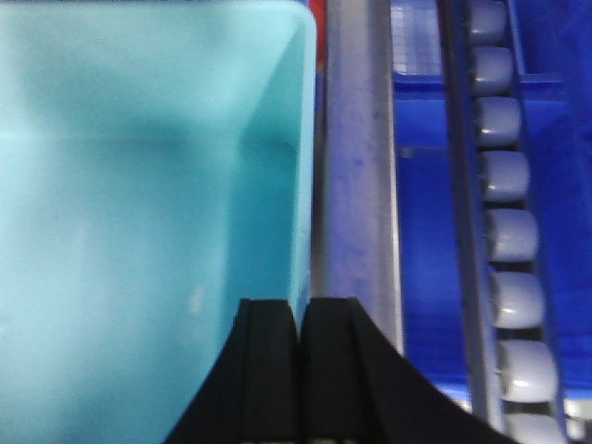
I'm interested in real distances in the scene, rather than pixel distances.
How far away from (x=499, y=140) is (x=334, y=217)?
4.89 inches

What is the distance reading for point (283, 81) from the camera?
21.9cm

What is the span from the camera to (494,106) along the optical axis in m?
0.288

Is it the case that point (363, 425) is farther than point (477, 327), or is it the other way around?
point (477, 327)

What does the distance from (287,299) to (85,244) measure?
11.8cm

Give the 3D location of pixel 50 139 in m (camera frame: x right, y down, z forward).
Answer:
(-0.138, -0.038, 0.260)

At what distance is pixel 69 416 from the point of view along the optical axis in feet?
0.742

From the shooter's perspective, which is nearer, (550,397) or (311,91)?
(311,91)

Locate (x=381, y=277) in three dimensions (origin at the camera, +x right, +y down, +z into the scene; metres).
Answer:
(0.043, 0.035, 0.229)

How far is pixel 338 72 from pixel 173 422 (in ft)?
0.678

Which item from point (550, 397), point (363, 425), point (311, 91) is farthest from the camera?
point (550, 397)

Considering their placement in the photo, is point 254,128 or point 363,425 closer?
point 363,425

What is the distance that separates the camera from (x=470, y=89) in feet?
0.973

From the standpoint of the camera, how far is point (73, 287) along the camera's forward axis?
23.9 cm

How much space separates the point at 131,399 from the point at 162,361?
0.074 feet

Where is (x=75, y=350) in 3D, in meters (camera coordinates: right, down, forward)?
(-0.110, 0.072, 0.232)

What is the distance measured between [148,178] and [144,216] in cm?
2.2

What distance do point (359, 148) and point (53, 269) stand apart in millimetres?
175

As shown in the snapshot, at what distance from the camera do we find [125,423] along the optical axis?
22.5cm

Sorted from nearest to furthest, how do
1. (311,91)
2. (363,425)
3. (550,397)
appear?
(363,425) → (311,91) → (550,397)

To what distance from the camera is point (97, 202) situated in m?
0.251

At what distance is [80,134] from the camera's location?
0.847 ft

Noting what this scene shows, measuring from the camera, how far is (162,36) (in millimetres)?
212
